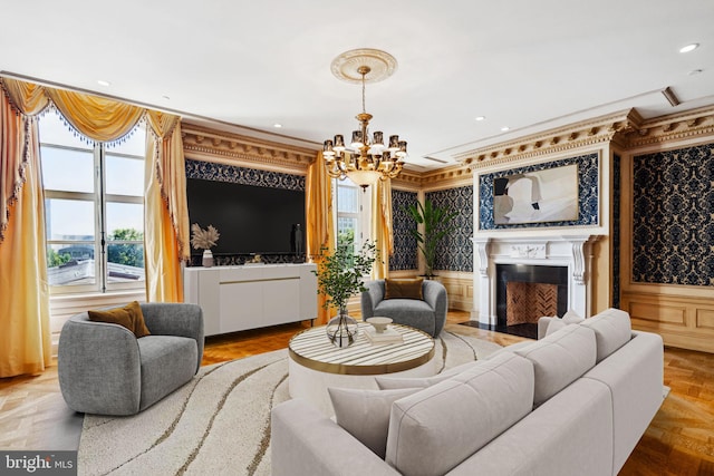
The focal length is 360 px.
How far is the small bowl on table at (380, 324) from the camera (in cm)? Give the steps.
Edges: (365, 320), (392, 320)
Physical size: about 22.2 cm
Apparent size = 392 - 365 = 27 px
Distance = focal length * physical size / apparent size = 360 * 22.2 / 27 = 296.0 cm
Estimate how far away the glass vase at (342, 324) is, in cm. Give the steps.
Edges: (353, 317), (331, 343)
Physical size: about 27.0 cm
Apparent size = sqrt((353 - 331)^2 + (343 - 317)^2) = 34 px
Distance = focal length * physical size / apparent size = 360 * 27.0 / 34 = 285.9 cm
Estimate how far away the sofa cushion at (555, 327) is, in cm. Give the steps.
Edges: (544, 337), (566, 323)
Physical size: about 16.7 cm
Apparent size = sqrt((566 - 544)^2 + (337 - 323)^2) = 26 px
Distance = focal length * physical size / apparent size = 360 * 16.7 / 26 = 231.2 cm
